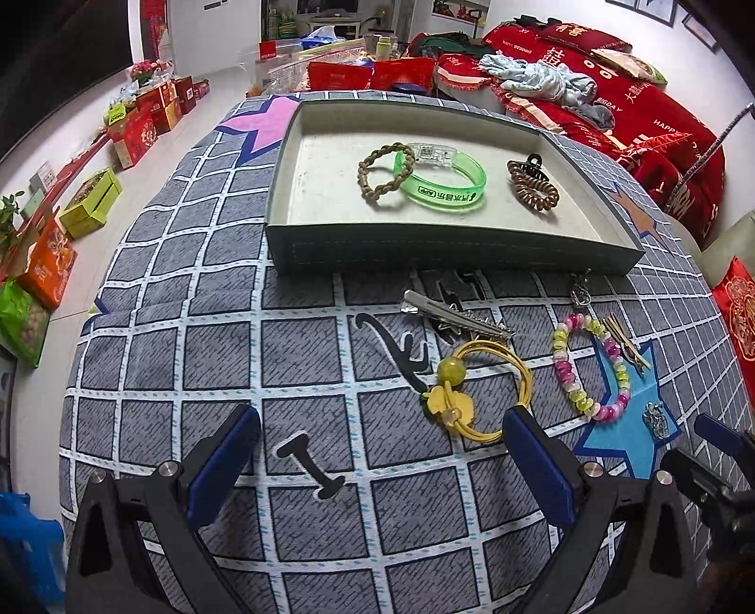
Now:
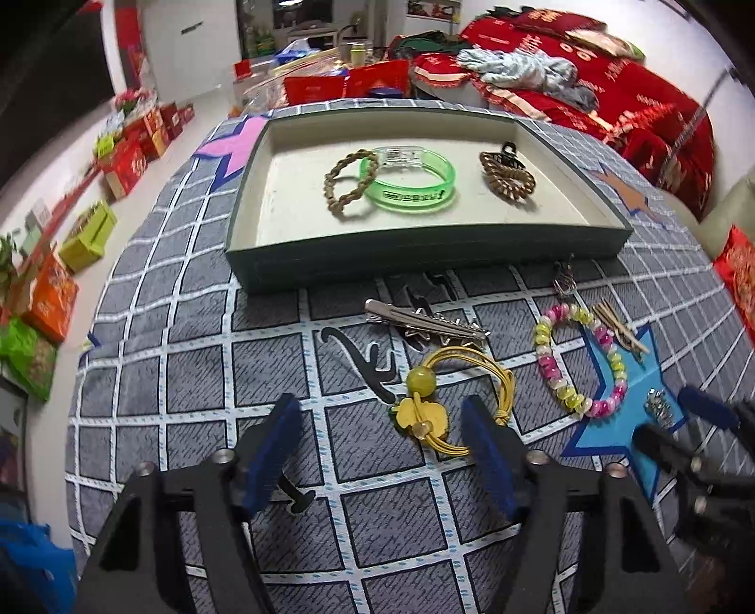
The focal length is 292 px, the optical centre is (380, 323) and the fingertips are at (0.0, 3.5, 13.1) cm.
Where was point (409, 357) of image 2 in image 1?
[441, 349]
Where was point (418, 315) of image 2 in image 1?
[451, 310]
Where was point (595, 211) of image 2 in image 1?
[609, 229]
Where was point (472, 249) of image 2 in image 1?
[503, 252]
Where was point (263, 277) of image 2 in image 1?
[298, 257]
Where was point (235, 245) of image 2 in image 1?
[274, 220]
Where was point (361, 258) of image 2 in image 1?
[401, 248]
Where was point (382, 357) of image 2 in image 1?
[416, 347]
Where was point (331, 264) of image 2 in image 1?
[371, 251]
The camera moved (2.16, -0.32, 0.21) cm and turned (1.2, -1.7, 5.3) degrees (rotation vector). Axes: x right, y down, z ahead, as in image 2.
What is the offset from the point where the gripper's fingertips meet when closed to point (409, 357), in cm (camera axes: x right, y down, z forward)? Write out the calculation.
Same point in image 1: (441, 349)
Lens distortion: small
Without the rotation = (441, 349) rotated by (-1.2, 1.7, -5.3) degrees = (453, 349)
Parallax in x = 453 - 409 = 44 px
Pixels from centre = 453 - 380 = 73 px
Depth = (focal length × move right - pixels from centre × move ahead) / parallax = (292 × 2.16 - 73 × 0.21) / 44 = (630.72 - 15.33) / 44 = 615.39 / 44 = 14.0 cm
Right of the camera = (x - centre x) × depth / focal length = (409 - 380) × 14.0 / 292 = 1.4 cm
Down from the camera = (y - centre y) × depth / focal length = (357 - 323) × 14.0 / 292 = 1.6 cm
Offset = (right, down, depth) - fingertips = (1.4, 1.6, 14.0) - (0.0, 3.5, 13.1) = (1.4, -1.9, 0.9) cm
Between the fingers? maybe
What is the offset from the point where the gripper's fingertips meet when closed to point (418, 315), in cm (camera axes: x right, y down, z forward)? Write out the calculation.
Same point in image 1: (451, 310)
Lens distortion: small
Without the rotation = (451, 310) rotated by (-1.2, 1.7, -5.3) degrees = (459, 309)
Parallax in x = 459 - 418 = 41 px
Pixels from centre = 459 - 380 = 79 px
Depth = (focal length × move right - pixels from centre × move ahead) / parallax = (292 × 2.16 - 79 × 0.21) / 41 = (630.72 - 16.59) / 41 = 614.13 / 41 = 15.0 cm
Right of the camera = (x - centre x) × depth / focal length = (418 - 380) × 15.0 / 292 = 2.0 cm
Down from the camera = (y - centre y) × depth / focal length = (315 - 323) × 15.0 / 292 = -0.4 cm
Offset = (right, down, depth) - fingertips = (2.0, -0.4, 15.0) - (0.0, 3.5, 13.1) = (2.0, -3.9, 1.9) cm
Between the fingers? no
